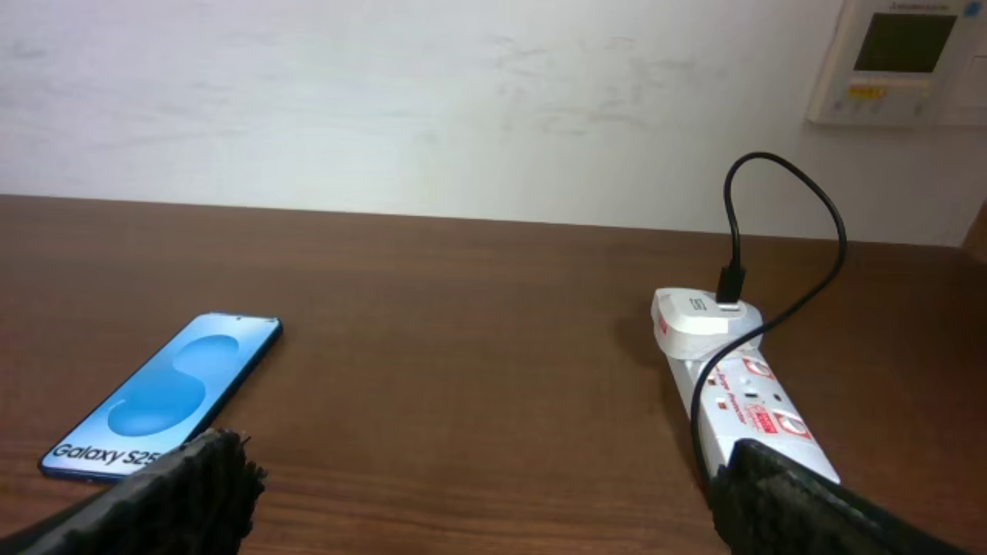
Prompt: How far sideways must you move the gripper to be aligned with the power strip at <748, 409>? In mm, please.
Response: Probably 163mm right.

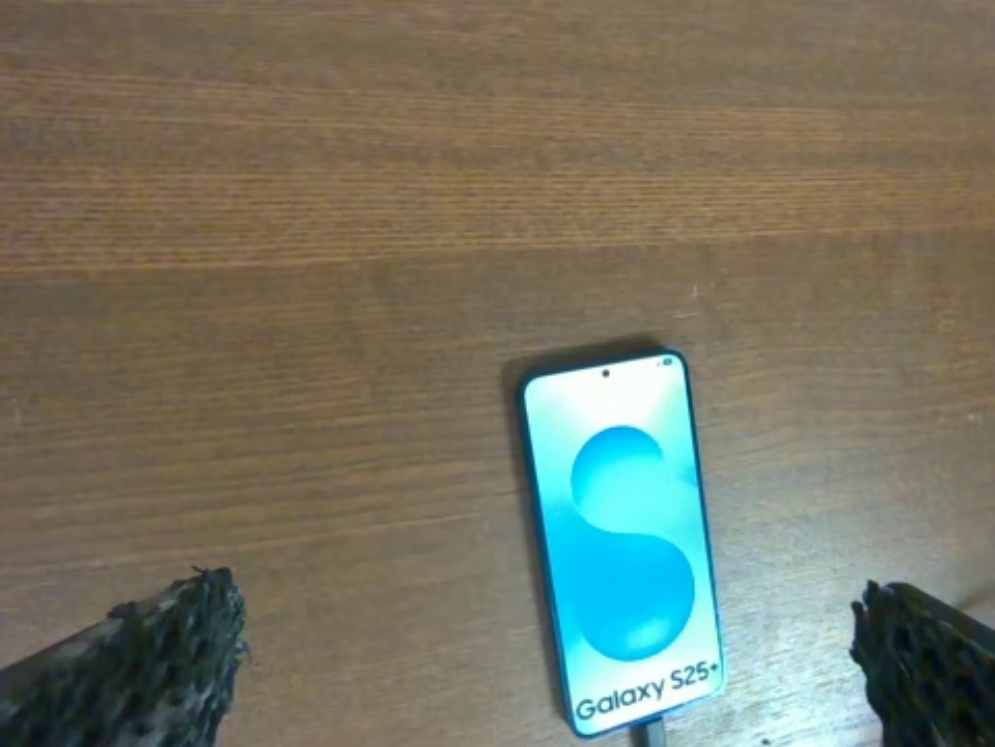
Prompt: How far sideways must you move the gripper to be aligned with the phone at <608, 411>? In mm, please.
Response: Probably 20mm right.

